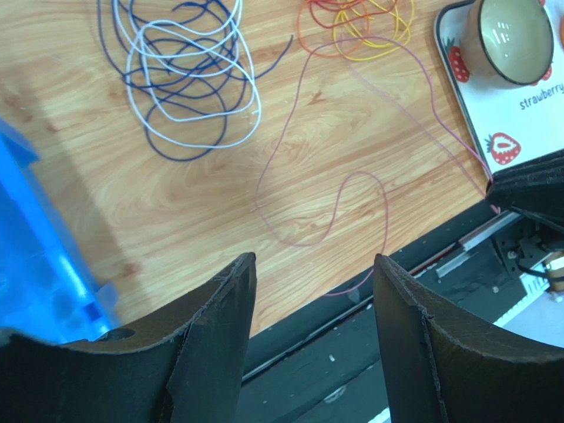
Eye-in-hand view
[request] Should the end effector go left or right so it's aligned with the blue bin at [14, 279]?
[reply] The blue bin at [14, 279]? left.
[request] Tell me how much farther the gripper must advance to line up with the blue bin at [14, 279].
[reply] Approx. 0.077 meters.
